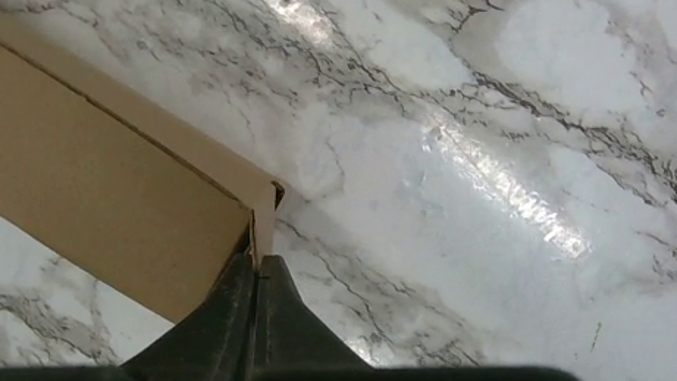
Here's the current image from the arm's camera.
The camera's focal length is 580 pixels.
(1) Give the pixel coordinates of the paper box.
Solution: x=0, y=122
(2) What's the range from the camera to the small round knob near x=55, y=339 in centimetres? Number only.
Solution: not in frame
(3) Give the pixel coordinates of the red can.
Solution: no red can in this image
